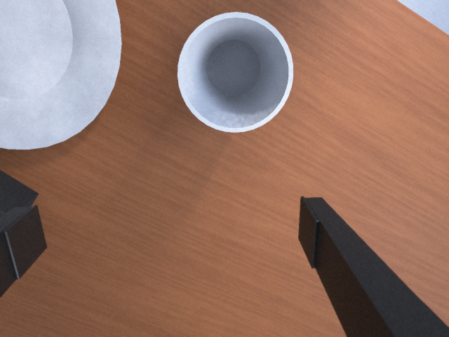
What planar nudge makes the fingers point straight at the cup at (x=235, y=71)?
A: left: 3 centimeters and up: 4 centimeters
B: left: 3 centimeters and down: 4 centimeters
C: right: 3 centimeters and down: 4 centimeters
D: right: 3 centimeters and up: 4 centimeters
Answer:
D
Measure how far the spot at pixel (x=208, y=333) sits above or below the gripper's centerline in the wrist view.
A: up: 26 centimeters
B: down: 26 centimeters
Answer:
B
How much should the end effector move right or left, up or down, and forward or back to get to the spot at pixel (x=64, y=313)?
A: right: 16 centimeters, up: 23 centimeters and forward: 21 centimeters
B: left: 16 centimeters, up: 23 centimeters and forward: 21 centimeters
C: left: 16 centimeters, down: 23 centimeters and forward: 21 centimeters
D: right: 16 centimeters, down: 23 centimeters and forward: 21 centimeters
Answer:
C
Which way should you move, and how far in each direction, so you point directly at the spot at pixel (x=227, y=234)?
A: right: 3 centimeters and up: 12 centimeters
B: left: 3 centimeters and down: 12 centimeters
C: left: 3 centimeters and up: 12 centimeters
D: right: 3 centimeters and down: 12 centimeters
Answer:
D
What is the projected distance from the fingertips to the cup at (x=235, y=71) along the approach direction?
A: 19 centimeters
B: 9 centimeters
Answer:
A
